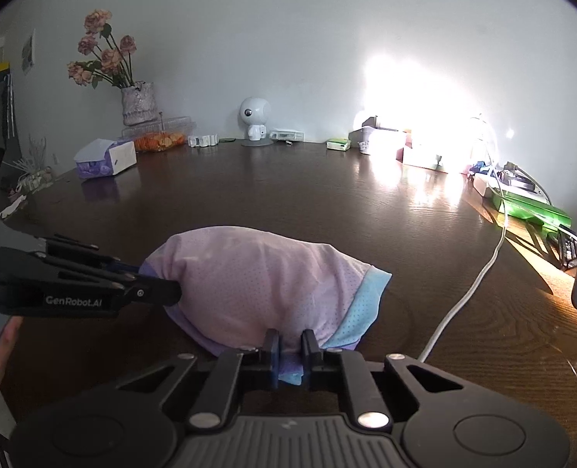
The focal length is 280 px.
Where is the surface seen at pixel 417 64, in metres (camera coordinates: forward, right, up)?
(0.530, 0.291, 0.403)

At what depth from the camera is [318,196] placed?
0.383 meters

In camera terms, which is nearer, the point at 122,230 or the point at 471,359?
the point at 471,359

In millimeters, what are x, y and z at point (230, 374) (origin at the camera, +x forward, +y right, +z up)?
(70, -16, -38)

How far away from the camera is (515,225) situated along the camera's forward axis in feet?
1.053

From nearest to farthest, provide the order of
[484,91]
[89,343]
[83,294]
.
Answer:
1. [83,294]
2. [89,343]
3. [484,91]

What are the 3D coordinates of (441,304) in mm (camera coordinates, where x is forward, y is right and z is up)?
(196, 120, -52)

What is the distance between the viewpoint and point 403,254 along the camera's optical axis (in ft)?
0.850

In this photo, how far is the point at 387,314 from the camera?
0.190m

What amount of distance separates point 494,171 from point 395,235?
31.1 centimetres

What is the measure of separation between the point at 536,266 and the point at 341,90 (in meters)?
0.586

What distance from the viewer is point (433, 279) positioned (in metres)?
0.224

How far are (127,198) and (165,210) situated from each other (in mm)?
122

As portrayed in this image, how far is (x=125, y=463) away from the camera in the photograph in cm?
3.2

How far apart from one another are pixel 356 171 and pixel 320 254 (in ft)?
1.199

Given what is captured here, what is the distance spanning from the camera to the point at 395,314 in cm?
18.9

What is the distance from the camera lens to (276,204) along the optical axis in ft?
1.188

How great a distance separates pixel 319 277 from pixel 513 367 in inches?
6.00

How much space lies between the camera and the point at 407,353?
0.517ft

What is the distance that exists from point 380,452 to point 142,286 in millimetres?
149

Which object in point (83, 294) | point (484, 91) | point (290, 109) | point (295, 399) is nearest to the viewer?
point (83, 294)

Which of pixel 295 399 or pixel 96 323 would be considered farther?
pixel 96 323

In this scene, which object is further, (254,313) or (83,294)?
(254,313)
